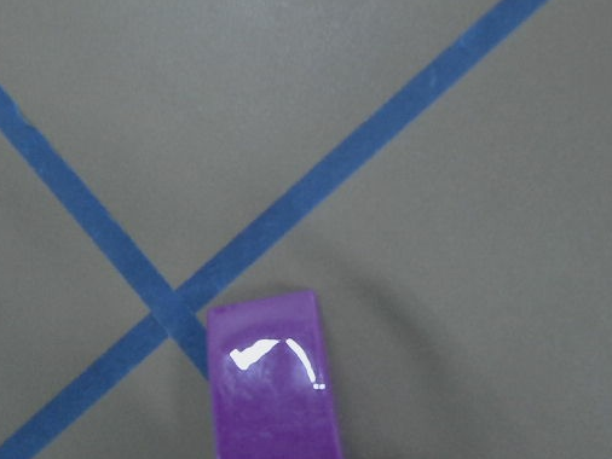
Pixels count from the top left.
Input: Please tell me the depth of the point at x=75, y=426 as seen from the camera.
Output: Approximately 6.8 inches.
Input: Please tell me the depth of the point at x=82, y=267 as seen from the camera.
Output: Approximately 7.0 inches.
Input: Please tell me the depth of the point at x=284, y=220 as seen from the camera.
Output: Approximately 6.9 inches.
